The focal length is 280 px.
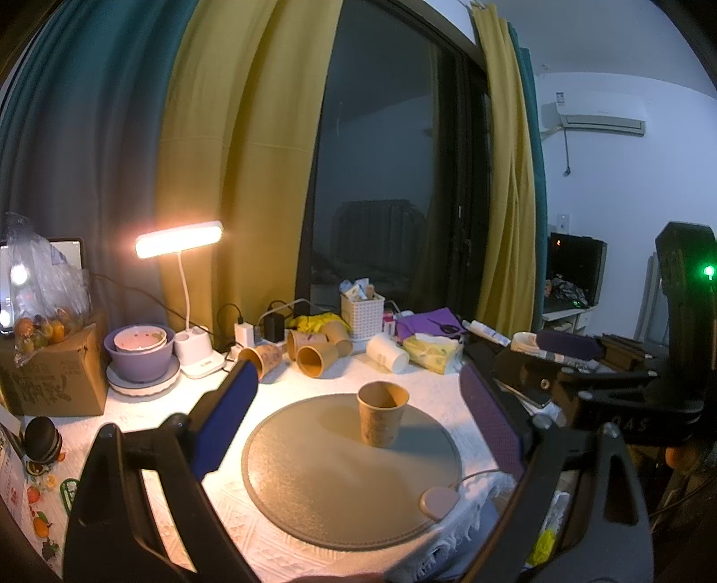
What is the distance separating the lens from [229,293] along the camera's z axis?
0.605 metres

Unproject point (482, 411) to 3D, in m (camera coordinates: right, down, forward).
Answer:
(0.050, 0.048, 0.093)

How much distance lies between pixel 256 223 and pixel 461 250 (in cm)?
101.3

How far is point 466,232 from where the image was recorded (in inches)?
49.36

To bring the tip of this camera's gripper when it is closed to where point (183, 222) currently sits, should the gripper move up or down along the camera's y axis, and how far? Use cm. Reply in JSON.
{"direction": "up", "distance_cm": 17.2}

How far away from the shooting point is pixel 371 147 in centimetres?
92.8

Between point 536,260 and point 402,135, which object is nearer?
point 402,135

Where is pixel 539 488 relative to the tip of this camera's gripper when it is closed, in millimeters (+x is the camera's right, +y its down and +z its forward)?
(48, 18, -85)

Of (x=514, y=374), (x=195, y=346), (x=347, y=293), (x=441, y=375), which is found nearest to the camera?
(x=514, y=374)

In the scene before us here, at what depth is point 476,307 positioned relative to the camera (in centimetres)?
128.3

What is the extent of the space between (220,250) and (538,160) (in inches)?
59.22

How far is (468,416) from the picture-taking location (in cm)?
43.8

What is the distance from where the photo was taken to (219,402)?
85 mm

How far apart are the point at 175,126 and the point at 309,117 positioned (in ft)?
1.023

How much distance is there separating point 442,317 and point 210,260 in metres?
0.686

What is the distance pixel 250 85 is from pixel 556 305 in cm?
172.2

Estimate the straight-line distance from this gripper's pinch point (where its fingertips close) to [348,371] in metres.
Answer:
0.496

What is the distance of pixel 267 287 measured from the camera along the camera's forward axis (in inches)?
26.04

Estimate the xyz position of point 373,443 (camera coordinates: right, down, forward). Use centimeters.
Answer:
(2.5, 22.8, 36.4)

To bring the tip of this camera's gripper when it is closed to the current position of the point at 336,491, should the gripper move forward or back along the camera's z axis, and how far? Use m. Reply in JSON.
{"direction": "forward", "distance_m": 0.148}

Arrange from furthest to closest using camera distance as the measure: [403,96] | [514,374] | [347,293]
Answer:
[403,96] > [347,293] > [514,374]

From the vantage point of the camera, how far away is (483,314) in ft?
4.133

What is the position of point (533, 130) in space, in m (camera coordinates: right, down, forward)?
(0.968, -0.879, 1.085)

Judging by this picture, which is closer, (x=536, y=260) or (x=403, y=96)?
(x=403, y=96)

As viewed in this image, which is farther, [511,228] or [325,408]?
[511,228]

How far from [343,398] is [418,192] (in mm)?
1039

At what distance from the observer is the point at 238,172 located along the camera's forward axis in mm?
532
